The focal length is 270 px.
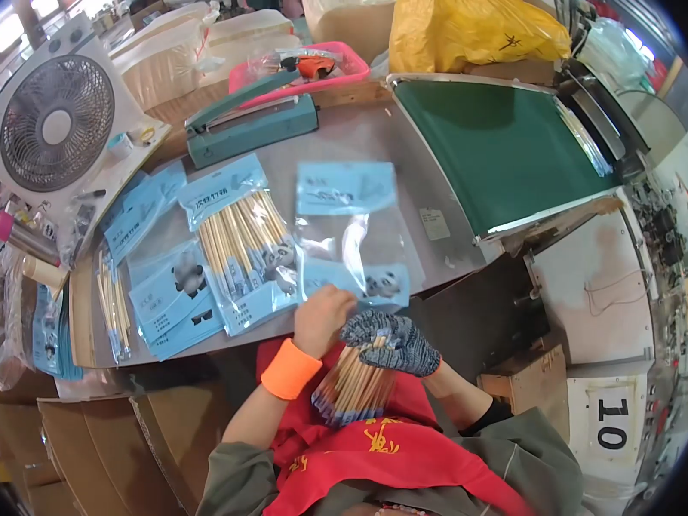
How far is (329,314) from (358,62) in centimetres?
62.7

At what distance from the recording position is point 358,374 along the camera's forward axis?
333mm

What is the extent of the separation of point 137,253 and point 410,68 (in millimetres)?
826

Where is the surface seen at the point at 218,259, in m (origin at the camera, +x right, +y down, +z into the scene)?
(-0.219, 0.004, 0.428)

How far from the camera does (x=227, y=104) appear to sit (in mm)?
434

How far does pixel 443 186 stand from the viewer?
534 mm

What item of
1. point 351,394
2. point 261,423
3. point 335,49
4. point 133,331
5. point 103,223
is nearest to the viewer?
point 261,423

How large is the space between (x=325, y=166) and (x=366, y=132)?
0.149 metres

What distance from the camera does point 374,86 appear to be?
22.53 inches

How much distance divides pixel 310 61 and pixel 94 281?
30.02 inches

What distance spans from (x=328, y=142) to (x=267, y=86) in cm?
18.7

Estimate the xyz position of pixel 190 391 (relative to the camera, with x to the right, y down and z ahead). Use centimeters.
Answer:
(-41.7, 37.5, 57.4)

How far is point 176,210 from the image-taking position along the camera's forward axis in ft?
1.556

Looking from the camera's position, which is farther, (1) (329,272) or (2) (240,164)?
(2) (240,164)

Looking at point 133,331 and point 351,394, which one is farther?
point 133,331

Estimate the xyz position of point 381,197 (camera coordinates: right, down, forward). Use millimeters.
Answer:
(75, -119, 508)

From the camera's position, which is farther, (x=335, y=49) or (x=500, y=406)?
(x=335, y=49)

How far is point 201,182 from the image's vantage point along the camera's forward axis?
485 millimetres

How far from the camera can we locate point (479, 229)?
1.328 feet

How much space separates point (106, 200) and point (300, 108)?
50.0 centimetres

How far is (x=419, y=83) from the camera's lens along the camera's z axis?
0.489 m

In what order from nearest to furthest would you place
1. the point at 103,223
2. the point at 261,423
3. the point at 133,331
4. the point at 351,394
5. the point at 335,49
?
the point at 261,423, the point at 351,394, the point at 133,331, the point at 103,223, the point at 335,49

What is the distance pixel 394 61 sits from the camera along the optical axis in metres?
0.589
